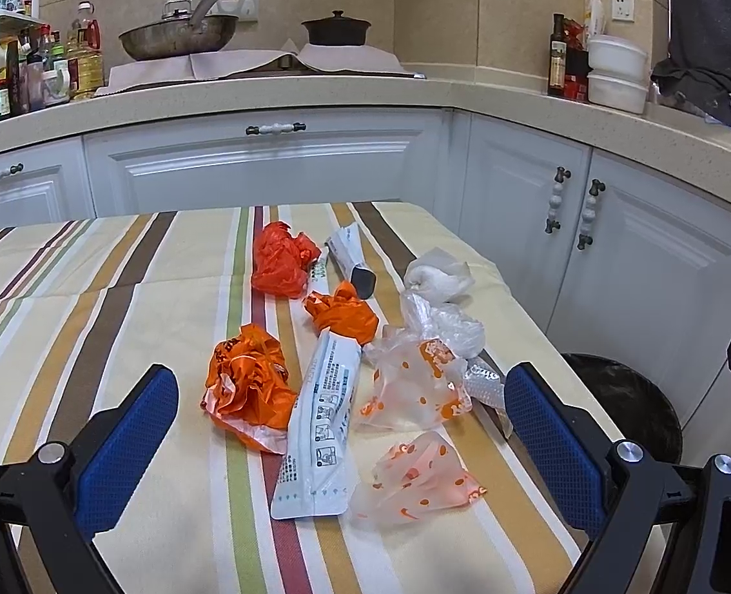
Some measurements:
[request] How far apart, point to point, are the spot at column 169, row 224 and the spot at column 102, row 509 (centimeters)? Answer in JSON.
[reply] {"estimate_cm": 48.0}
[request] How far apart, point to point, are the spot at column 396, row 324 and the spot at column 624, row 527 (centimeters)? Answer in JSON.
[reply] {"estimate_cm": 26.9}
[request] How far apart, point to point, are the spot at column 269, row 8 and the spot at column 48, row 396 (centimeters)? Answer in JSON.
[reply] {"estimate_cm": 126.0}
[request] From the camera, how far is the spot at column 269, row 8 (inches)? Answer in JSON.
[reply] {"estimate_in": 39.0}
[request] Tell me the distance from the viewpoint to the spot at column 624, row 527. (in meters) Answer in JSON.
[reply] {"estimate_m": 0.050}
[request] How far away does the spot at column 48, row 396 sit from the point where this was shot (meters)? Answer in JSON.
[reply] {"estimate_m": 0.209}
